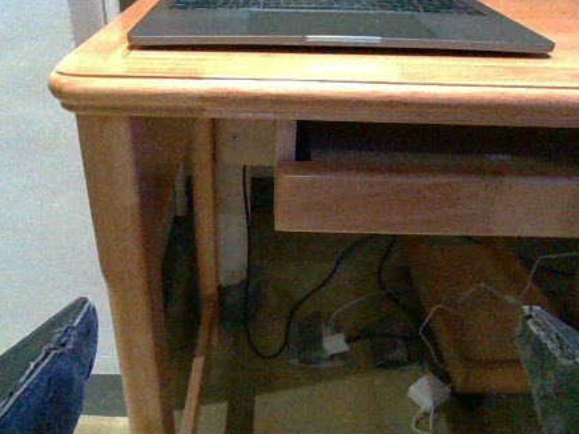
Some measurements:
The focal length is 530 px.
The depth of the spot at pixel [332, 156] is 37.8 cm.
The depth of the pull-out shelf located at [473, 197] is 36.9 cm.
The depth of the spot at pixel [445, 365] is 108.6 cm.
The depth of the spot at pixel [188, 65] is 33.9 cm.
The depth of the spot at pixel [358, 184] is 36.4 cm.
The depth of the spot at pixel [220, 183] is 97.3 cm.
